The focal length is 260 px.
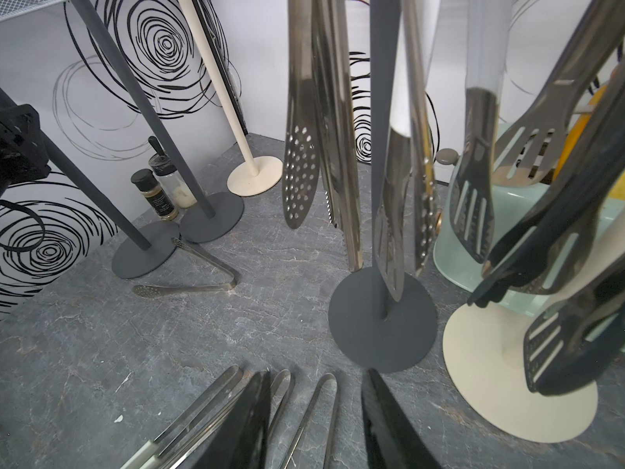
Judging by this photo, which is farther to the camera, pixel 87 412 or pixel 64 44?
pixel 64 44

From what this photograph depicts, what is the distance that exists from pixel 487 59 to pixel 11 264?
81.4cm

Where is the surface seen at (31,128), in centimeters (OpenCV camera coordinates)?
(-36.0, -12.6, 33.7)

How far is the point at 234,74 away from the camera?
716mm

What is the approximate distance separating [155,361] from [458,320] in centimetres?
41.6

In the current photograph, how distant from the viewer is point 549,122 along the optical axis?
16.4 cm

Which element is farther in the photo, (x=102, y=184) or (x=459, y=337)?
(x=102, y=184)

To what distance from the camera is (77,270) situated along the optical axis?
21.20 inches

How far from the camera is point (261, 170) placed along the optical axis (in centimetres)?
62.9

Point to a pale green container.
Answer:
(452, 260)

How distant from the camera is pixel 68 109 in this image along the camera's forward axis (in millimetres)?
526

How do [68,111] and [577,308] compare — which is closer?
[577,308]

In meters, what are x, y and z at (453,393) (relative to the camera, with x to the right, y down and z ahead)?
(0.153, 0.161, 0.284)

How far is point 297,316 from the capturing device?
0.378m

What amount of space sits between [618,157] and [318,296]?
1.107 ft

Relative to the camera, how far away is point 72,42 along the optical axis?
0.501 metres

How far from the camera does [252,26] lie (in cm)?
58.5

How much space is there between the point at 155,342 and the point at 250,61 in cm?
61.1
